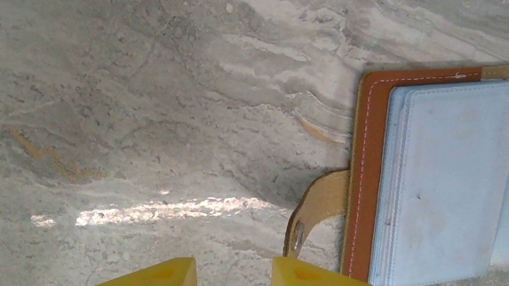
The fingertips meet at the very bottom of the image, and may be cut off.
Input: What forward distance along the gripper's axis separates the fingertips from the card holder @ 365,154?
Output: 6.0 centimetres
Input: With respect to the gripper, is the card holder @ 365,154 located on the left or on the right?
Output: Right
